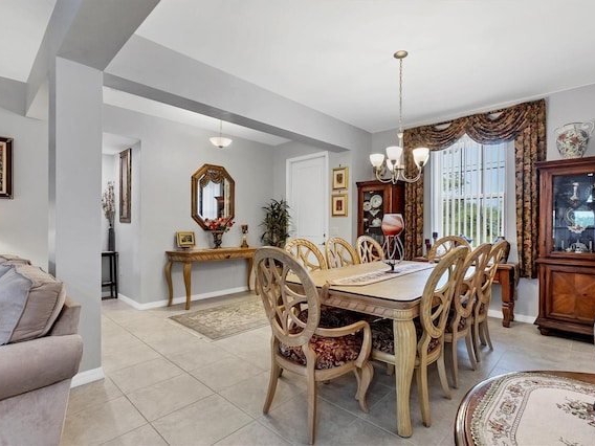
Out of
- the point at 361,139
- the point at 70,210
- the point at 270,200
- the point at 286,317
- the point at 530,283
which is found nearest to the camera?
the point at 286,317

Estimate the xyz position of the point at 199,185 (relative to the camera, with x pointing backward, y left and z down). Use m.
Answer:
(-5.11, 1.52, -0.58)

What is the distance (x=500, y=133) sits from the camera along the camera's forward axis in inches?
152

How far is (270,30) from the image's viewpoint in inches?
102

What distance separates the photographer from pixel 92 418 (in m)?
2.02

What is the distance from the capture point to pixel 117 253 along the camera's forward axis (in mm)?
5233

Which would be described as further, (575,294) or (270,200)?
(270,200)

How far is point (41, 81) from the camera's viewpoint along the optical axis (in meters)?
2.84

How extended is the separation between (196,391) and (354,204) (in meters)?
3.40

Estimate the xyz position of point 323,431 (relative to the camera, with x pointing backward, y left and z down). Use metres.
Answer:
(-1.87, -0.15, 1.20)

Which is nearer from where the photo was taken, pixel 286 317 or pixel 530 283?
pixel 286 317

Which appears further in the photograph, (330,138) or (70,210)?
(330,138)

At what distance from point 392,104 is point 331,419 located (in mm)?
3520

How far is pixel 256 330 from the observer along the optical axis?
3.64 meters

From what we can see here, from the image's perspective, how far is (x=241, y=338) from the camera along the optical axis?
3392mm

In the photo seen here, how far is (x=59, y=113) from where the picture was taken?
2356mm

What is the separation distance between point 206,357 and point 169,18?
276cm

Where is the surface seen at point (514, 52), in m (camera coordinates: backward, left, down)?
(-2.82, -1.92, -1.50)

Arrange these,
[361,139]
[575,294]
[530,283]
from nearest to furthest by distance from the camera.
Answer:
[575,294], [530,283], [361,139]

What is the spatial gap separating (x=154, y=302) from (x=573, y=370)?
15.5ft

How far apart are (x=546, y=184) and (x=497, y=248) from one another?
1356 mm

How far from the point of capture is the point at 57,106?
2.35 meters

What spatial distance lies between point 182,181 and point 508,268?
4469mm
